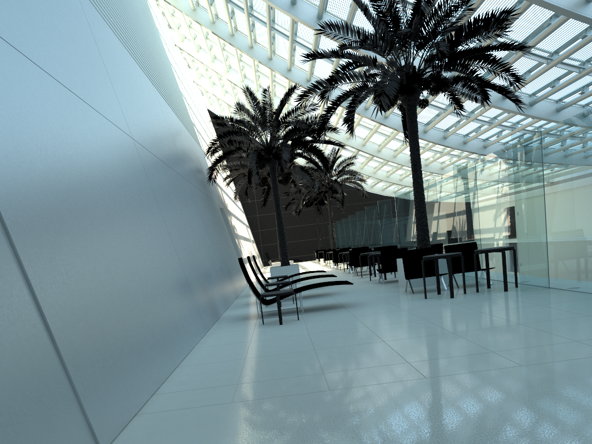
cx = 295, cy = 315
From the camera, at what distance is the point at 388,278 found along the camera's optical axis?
14874 millimetres

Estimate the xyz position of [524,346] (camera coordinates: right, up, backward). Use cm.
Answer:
(222, -30, -490)

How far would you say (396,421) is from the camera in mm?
3339

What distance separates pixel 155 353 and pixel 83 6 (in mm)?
6004

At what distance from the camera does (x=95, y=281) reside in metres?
4.33

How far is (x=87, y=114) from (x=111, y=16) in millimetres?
5628

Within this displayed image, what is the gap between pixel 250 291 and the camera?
53.3ft

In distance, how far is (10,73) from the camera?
4085mm

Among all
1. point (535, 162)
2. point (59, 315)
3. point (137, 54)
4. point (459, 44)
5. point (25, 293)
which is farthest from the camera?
point (137, 54)

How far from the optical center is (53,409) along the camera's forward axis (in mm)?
3022

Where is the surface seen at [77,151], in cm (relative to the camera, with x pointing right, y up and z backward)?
(-220, 166, -508)

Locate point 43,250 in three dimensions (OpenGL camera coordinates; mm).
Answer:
(-1789, 462, -3574)

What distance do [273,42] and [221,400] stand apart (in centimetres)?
2059

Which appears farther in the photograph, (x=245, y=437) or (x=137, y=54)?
(x=137, y=54)

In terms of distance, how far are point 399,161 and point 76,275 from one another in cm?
2753

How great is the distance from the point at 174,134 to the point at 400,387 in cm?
1164

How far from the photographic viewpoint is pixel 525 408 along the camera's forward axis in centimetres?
328

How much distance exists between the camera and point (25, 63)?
4.51 metres

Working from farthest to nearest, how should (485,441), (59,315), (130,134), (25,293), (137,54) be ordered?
(137,54) > (130,134) > (59,315) > (25,293) > (485,441)

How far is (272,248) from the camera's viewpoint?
1651 inches

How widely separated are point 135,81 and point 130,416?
846 cm

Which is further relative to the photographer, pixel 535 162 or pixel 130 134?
pixel 535 162

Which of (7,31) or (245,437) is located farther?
(7,31)
